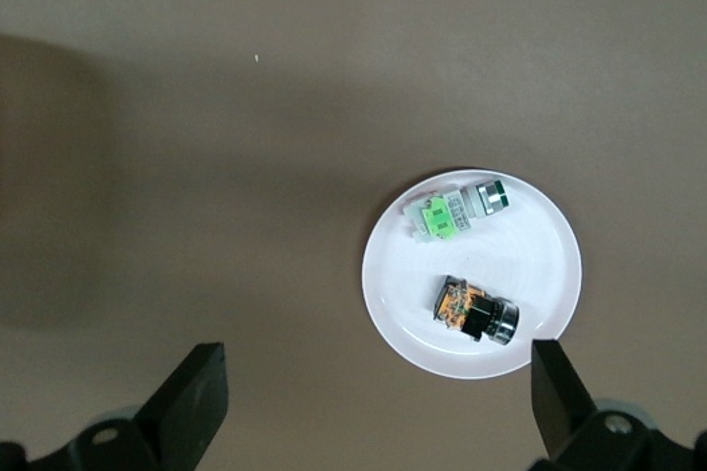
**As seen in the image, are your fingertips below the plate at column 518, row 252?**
Yes.

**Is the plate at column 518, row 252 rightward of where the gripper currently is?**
Yes

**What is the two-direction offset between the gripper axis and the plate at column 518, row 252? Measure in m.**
Shift 0.103 m to the right and 0.049 m down.

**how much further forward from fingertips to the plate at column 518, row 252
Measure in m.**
Still 0.271 m.

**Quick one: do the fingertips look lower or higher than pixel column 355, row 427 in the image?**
The fingertips are higher in the image.

